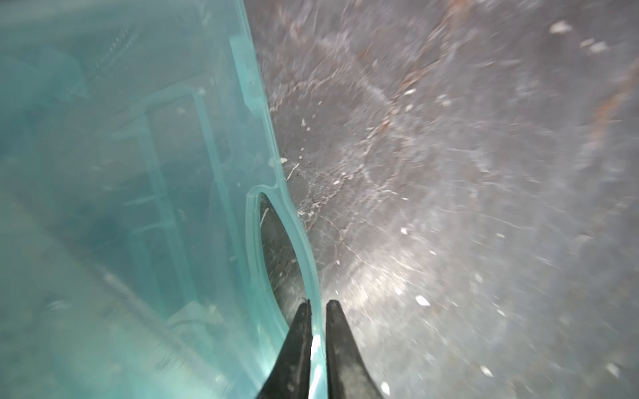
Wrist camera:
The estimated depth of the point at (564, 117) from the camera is 4.6 inches.
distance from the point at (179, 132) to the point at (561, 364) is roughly 9.3 inches
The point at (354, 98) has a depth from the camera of 4.2 inches.
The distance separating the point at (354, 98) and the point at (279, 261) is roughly 3.3 inches.
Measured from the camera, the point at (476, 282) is 4.7 inches away.
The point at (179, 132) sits 4.0 inches from the camera.
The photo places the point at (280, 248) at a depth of 4.3 inches.
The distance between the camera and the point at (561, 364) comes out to 5.0 inches.
